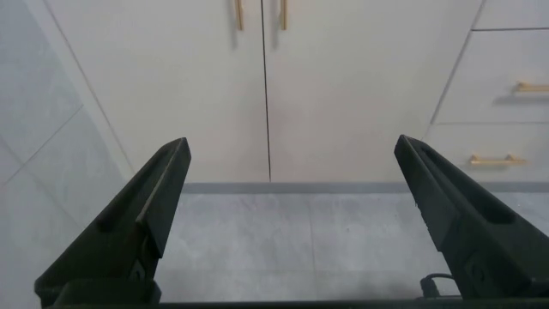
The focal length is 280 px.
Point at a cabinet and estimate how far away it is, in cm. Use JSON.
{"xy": [360, 77], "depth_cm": 61.0}
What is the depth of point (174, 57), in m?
0.584
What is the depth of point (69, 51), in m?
0.580
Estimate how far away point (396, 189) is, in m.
0.953
